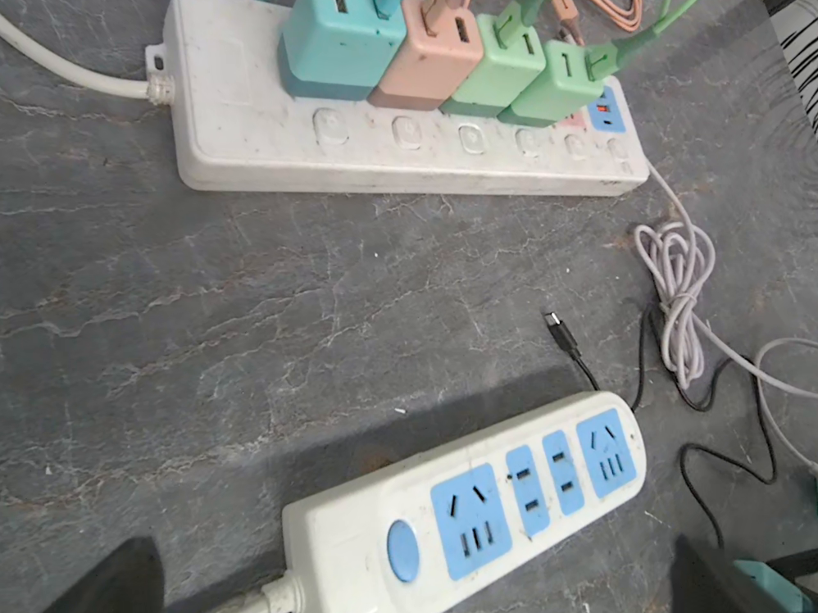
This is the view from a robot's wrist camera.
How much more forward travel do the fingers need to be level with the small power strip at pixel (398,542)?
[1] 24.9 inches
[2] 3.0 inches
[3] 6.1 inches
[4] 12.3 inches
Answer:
[2]
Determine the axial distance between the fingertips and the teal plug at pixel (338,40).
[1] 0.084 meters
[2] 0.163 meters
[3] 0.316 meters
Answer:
[2]
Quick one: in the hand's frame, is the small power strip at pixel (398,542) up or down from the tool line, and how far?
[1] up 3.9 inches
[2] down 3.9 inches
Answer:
[2]
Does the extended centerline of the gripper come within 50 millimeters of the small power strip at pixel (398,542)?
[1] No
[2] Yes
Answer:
[1]
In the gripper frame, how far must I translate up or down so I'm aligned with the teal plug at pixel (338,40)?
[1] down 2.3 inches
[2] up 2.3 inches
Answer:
[2]
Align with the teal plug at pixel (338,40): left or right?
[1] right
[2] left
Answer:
[2]
